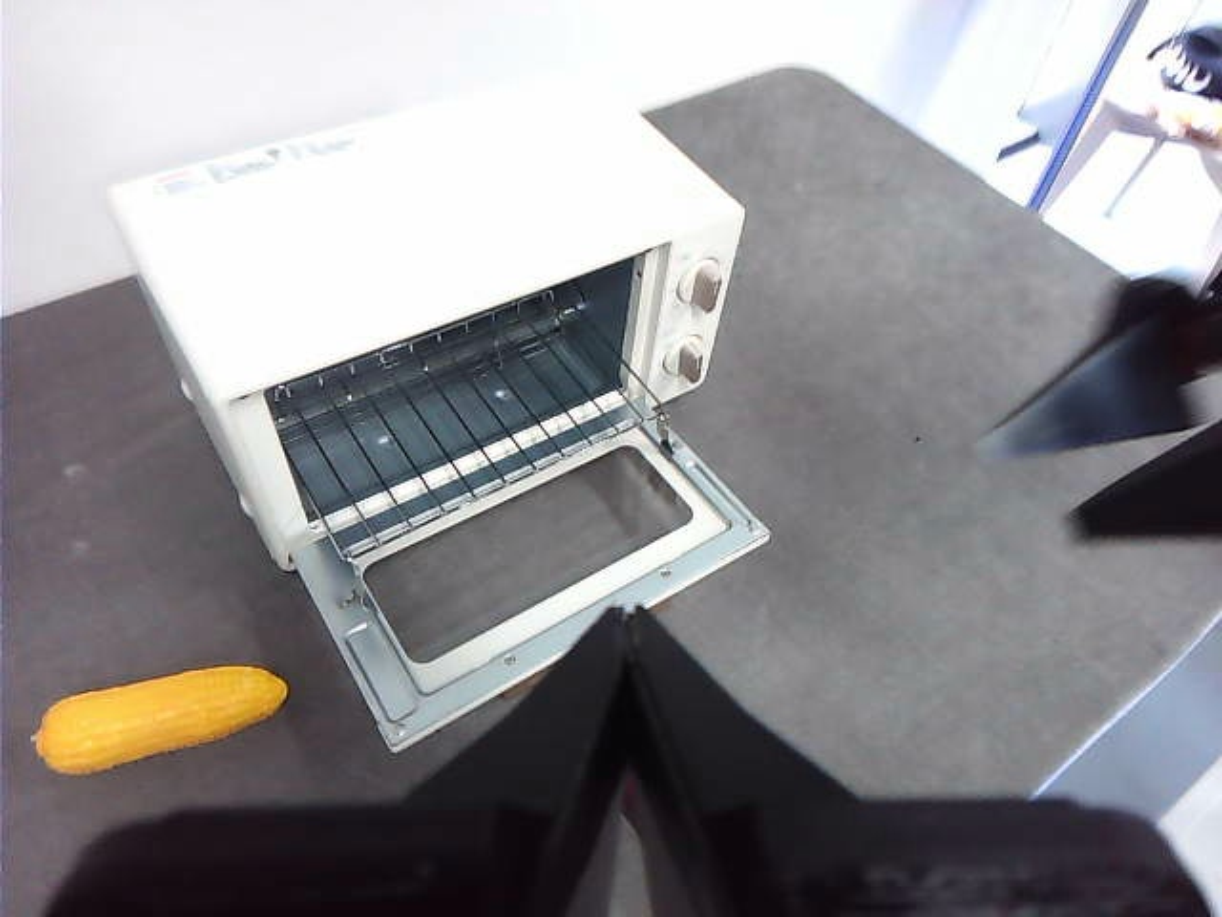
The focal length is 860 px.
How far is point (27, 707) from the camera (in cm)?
54.0
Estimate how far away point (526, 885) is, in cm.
6.5
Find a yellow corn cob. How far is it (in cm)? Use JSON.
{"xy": [96, 730], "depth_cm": 49.7}
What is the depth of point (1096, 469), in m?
0.75
